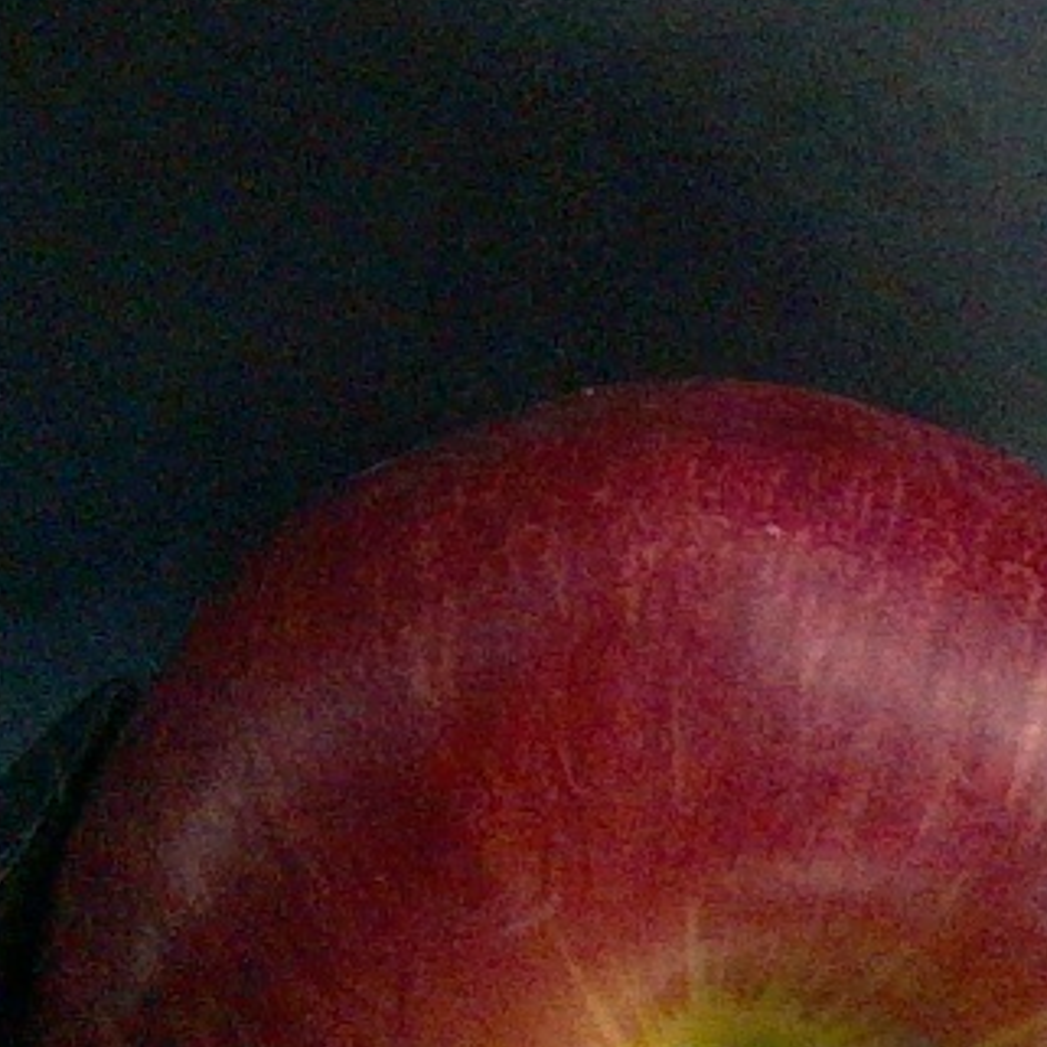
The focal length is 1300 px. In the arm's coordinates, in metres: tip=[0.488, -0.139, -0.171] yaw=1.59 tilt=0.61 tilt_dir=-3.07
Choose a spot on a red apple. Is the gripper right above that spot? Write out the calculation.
Red apple: pixel (719, 686)
Spot straight below the gripper: (657, 730)
Gap right in the image ≈ 0.001 m
Gap up in the image ≈ 0.008 m
Image right, in the arm's axes = (cos(yaw), sin(yaw)) = (cos(1.59), sin(1.59)) = (-0.019, 1.000)
Image up, in the arm's axes = (-sin(yaw), cos(yaw)) = (-1.000, -0.019)
Move = gap right · image right + gap up · image up = 0.001 · (-0.019, 1.000) + 0.008 · (-1.000, -0.019) = (-0.008, 0.001) m
Target = tip + move = (0.488, -0.139) + (-0.008, 0.001) = (0.480, -0.138) m
Length of the move = √((-0.008)² + 0.001²) = 0.008 m
Lined up (within 0.02 m)? 0.008 < 0.02, so yes
